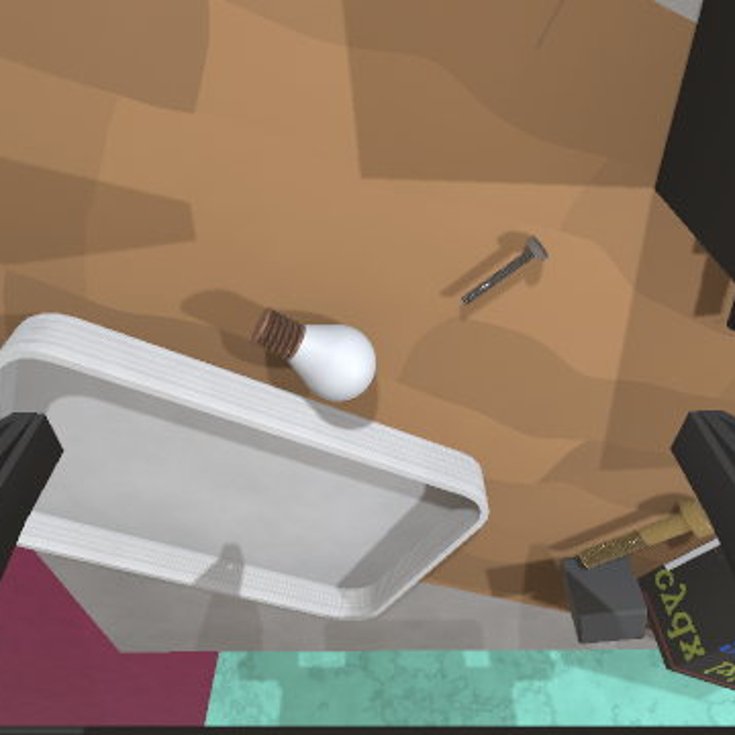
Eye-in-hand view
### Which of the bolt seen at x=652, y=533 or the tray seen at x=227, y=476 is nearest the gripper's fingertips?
The tray.

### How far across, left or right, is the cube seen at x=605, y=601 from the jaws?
Right by 105 millimeters.

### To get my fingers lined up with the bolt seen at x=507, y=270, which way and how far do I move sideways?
Right by 39 millimeters.

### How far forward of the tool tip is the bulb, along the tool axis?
Approx. 56 millimeters.

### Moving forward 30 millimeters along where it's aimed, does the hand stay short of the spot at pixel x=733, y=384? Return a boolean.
True

